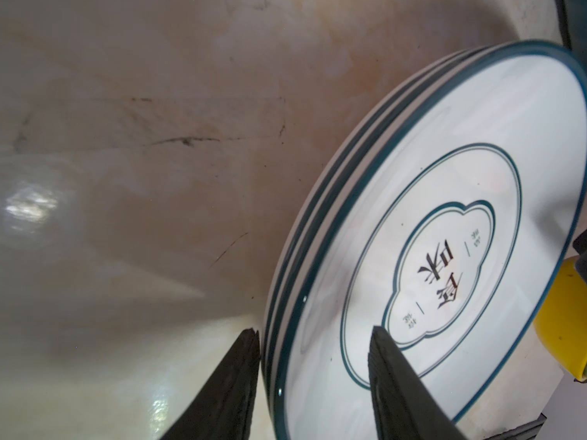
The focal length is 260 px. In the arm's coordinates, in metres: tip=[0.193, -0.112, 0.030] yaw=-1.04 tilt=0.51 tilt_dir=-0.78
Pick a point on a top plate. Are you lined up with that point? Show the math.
Top plate: at (443, 227)
Where the gripper would land: (307, 347)
Offset right in the picture ≈ 0.073 m
Offset up in the picture ≈ 0.026 m
Picture right, in the arm's axes = (cos(yaw), sin(yaw)) = (cos(-1.04), sin(-1.04)) = (0.506, -0.862)
Picture up, in the arm's axes = (-sin(yaw), cos(yaw)) = (0.862, 0.506)
Move = offset right * picture right + offset up * picture up = 0.073 * (0.506, -0.862) + 0.026 * (0.862, 0.506) = (0.059, -0.050) m
New position = tip + move = (0.193, -0.112) + (0.059, -0.050) = (0.252, -0.162) m
Length of the move = sqrt(0.059^2 + (-0.050)^2) = 0.077 m
Lined up (within 0.02 m)? 0.077 >= 0.02, so no
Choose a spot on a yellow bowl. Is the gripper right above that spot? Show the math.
Yellow bowl: at (570, 322)
Where the gripper would land: (307, 347)
Offset right in the picture ≈ 0.240 m
Offset up in the picture ≈ -0.087 m, after correcting for the viewing angle (in raw pixels, the point is above the landing spot)
Picture right, in the arm's axes = (cos(yaw), sin(yaw)) = (cos(-1.04), sin(-1.04)) = (0.506, -0.862)
Picture up, in the arm's axes = (-sin(yaw), cos(yaw)) = (0.862, 0.506)
Move = offset right * picture right + offset up * picture up = 0.240 * (0.506, -0.862) + (-0.087) * (0.862, 0.506) = (0.046, -0.251) m
New position = tip + move = (0.193, -0.112) + (0.046, -0.251) = (0.239, -0.363) m
Length of the move = sqrt(0.046^2 + (-0.251)^2) = 0.255 m
Lined up (within 0.02 m)? 0.255 >= 0.02, so no
